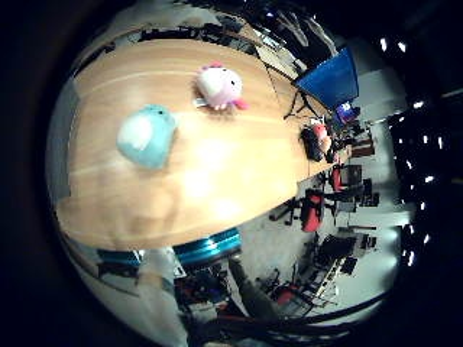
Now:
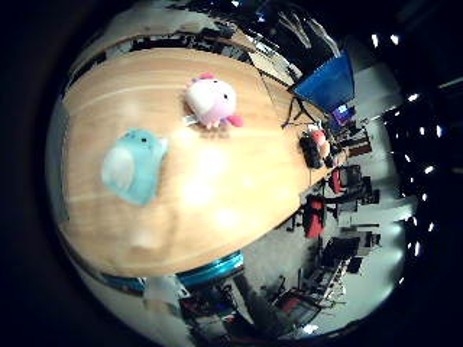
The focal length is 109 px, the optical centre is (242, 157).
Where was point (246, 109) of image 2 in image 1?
[251, 97]
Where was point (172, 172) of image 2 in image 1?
[181, 147]
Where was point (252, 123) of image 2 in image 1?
[256, 111]
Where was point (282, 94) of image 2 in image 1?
[286, 87]
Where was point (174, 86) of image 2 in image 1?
[185, 72]
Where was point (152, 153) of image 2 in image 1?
[167, 125]
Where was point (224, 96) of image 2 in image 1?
[232, 82]
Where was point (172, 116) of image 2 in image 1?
[183, 98]
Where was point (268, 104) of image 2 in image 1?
[272, 95]
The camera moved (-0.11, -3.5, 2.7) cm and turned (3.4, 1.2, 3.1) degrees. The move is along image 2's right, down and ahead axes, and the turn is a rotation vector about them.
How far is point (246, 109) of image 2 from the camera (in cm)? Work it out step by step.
Match in image 1: (251, 97)
Lens distortion: too large to triangulate
Estimated depth ≈ 36.7 cm
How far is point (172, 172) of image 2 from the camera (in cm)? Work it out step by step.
Match in image 1: (181, 147)
Lens distortion: too large to triangulate
Estimated depth ≈ 20.9 cm
